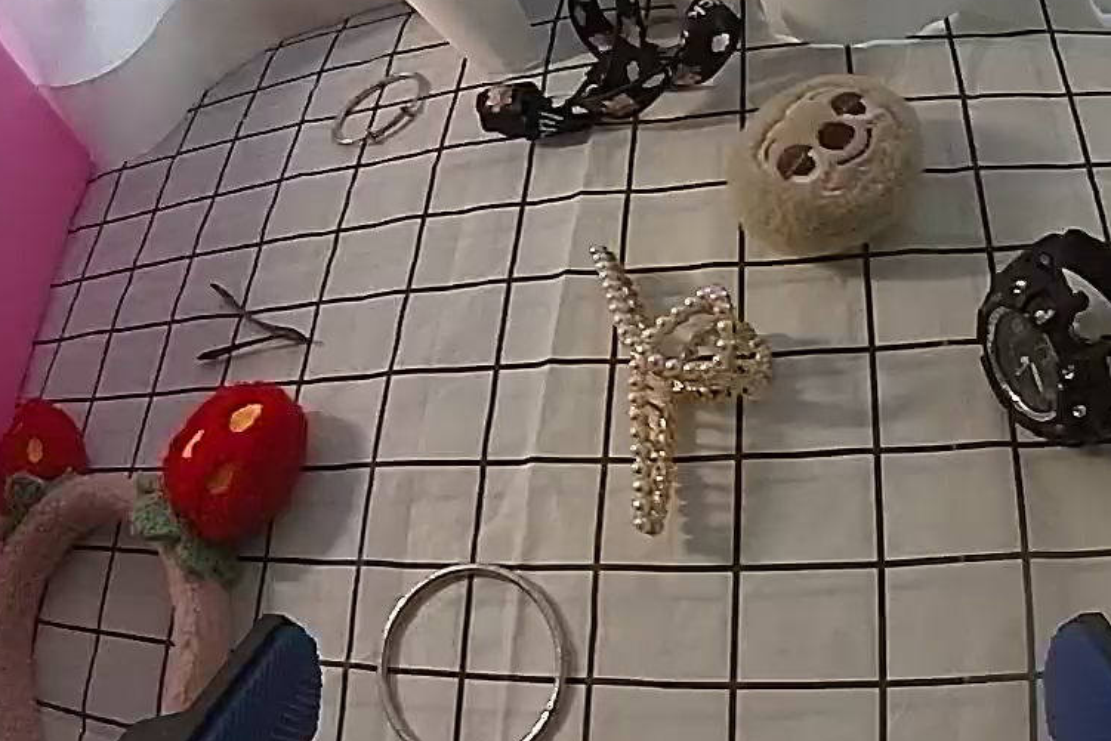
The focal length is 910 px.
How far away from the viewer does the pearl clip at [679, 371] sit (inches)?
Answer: 11.8
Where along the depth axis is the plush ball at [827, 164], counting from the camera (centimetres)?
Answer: 30.8
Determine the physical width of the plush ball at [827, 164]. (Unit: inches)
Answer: 2.8
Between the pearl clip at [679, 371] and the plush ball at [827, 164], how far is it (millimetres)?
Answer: 90
